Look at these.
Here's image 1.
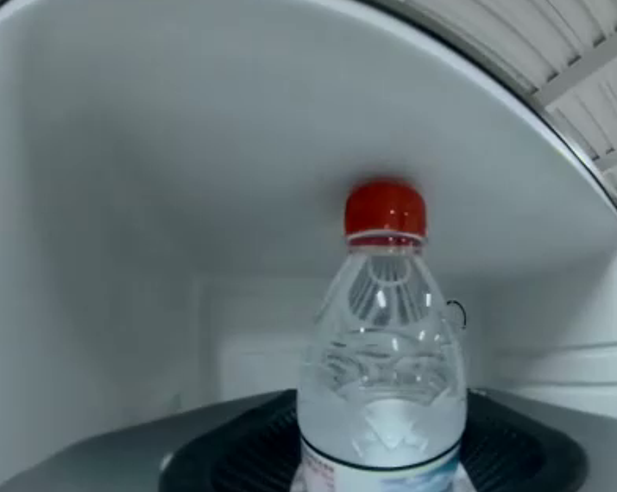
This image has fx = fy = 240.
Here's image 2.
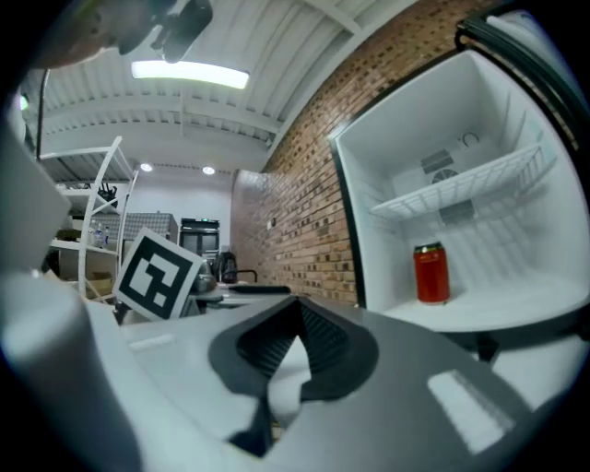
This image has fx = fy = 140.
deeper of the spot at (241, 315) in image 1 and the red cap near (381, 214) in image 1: spot at (241, 315) in image 1
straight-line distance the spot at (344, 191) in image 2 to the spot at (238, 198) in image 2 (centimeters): 440.1
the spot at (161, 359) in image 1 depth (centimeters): 11.5
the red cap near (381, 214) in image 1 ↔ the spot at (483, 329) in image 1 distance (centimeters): 29.4
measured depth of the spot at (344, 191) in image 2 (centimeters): 28.3
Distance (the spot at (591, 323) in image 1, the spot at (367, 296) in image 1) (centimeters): 27.0
